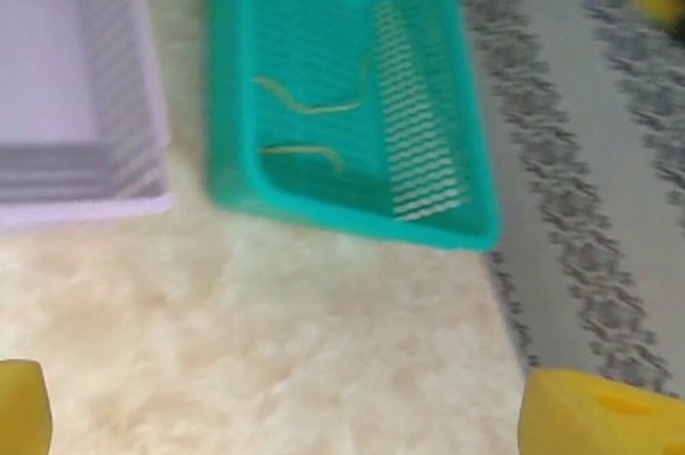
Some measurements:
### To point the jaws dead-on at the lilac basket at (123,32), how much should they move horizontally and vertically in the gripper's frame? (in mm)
114 mm to the left, 74 mm down

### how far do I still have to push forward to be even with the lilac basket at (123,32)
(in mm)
~407 mm

